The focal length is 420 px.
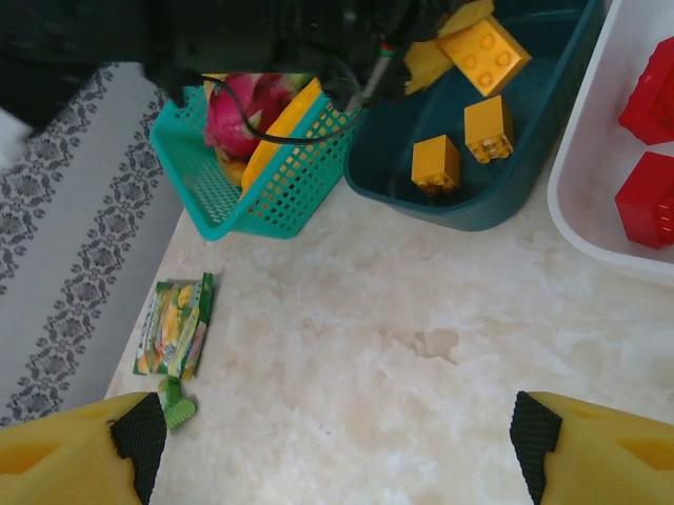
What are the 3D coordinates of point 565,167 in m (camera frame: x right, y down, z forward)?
(0.142, -0.056, 0.256)

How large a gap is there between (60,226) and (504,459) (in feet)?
2.179

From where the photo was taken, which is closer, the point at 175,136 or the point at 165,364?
the point at 165,364

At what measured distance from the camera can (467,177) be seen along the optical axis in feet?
1.219

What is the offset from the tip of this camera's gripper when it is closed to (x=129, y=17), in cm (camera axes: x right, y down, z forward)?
(-7.9, -12.6, 6.1)

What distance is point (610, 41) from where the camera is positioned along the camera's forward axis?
26.8 centimetres

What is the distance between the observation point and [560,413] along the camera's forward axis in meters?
0.077

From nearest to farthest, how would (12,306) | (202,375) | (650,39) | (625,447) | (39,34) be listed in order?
(625,447), (39,34), (650,39), (202,375), (12,306)

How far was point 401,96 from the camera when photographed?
27.5 centimetres

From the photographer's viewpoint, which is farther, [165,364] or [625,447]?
[165,364]

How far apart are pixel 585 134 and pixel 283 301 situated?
1.065 ft

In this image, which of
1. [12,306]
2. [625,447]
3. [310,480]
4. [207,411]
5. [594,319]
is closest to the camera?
[625,447]

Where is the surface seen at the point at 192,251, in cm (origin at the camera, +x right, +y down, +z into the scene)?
(-22.2, -0.8, 63.5)

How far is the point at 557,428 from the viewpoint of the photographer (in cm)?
7.6

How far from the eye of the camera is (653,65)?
273mm

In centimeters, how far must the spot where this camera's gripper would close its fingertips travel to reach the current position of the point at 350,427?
28.7

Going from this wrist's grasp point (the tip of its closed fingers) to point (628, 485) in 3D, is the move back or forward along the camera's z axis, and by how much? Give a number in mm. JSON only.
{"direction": "back", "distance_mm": 34}

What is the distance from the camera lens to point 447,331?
334 millimetres

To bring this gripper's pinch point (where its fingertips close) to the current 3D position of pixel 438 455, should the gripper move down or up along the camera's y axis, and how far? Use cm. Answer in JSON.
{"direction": "down", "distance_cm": 11.1}

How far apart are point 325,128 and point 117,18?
0.267m

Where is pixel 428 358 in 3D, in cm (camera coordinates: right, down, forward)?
(7.4, 8.2, 33.6)

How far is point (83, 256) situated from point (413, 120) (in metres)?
0.549

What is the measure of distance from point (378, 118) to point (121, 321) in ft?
1.850

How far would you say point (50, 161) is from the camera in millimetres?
608

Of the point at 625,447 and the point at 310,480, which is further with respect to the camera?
the point at 310,480

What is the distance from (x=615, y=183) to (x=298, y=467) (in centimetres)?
34.7

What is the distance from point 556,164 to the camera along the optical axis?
0.257 m
